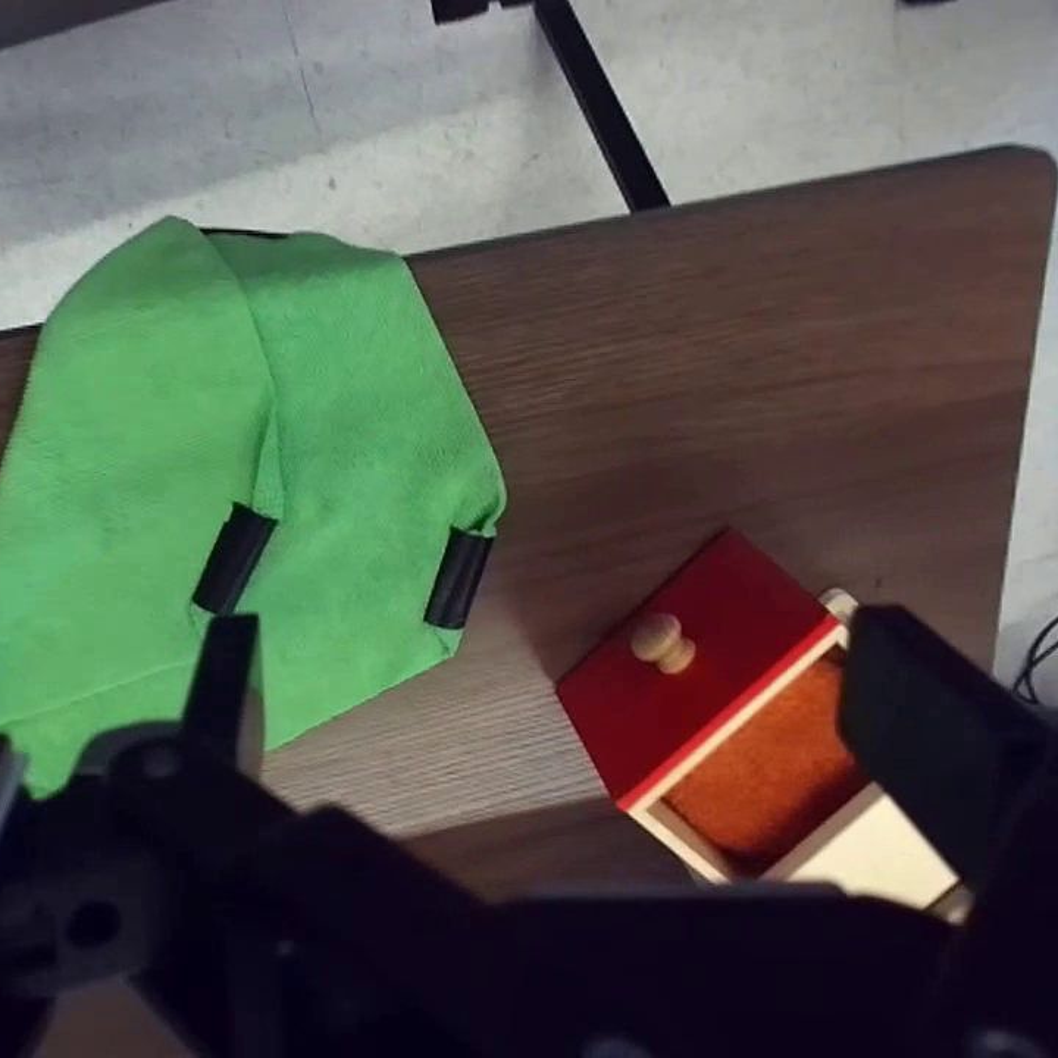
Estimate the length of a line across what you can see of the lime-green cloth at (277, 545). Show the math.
Actual span ≈ 19.2 cm
Opposite edges: (3, 456), (431, 595)
Apparent span = √((431 - 3)² + (595 - 456)²) = 450 px
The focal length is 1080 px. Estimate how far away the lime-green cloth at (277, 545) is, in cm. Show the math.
Distance = focal length × actual span / apparent span = 1080 × 19.2 / 450 = 46.1 cm
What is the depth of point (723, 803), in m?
0.50
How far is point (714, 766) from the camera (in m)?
0.49
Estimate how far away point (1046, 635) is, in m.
1.53
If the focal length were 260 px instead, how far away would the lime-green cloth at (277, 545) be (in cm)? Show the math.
Distance = focal length × actual span / apparent span = 260 × 19.2 / 450 = 11.1 cm
